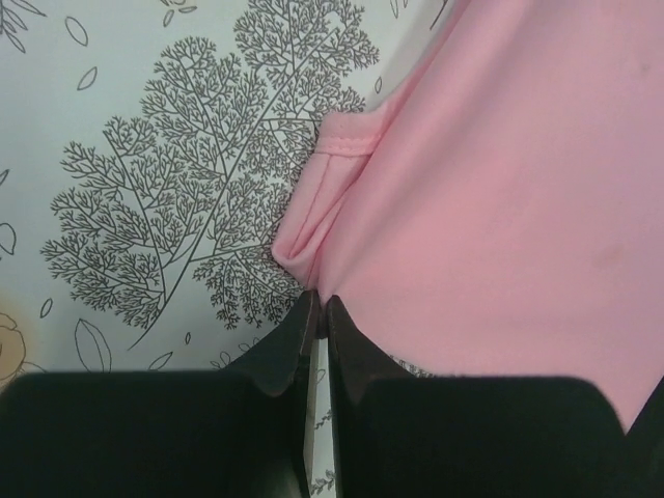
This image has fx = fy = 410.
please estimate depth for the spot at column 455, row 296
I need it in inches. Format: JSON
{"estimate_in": 6.7}

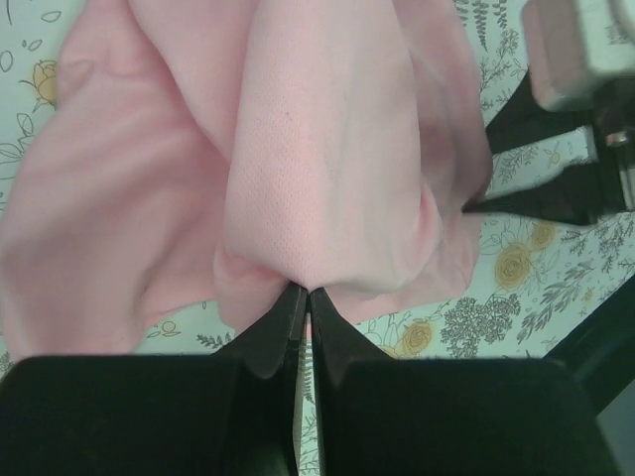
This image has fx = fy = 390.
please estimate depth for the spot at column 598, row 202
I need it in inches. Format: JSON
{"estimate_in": 6.3}

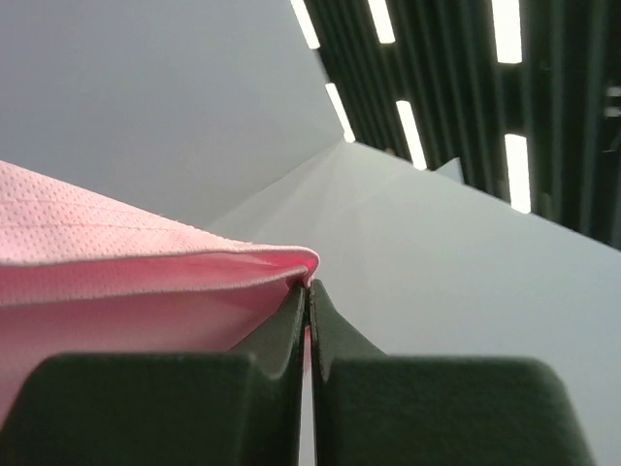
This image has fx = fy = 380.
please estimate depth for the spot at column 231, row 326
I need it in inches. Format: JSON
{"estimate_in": 5.2}

